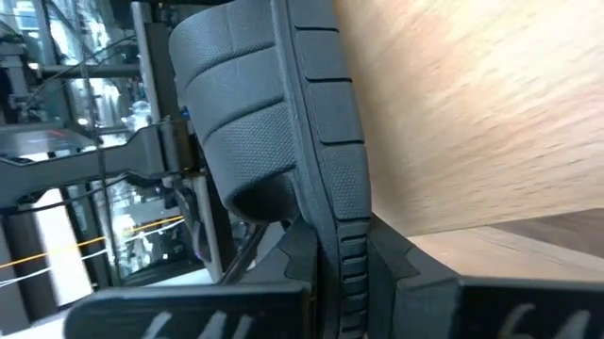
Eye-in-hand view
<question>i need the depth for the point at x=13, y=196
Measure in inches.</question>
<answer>16.0 in or so.</answer>
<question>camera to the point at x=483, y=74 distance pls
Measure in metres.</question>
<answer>Its depth is about 0.108 m.</answer>
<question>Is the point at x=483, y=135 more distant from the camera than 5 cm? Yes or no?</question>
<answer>yes</answer>
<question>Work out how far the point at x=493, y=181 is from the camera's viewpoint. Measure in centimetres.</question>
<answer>About 11.2 cm.</answer>
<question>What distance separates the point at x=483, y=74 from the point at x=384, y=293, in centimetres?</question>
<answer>I'd say 8.5 cm.</answer>
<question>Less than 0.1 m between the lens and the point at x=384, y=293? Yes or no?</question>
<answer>yes</answer>
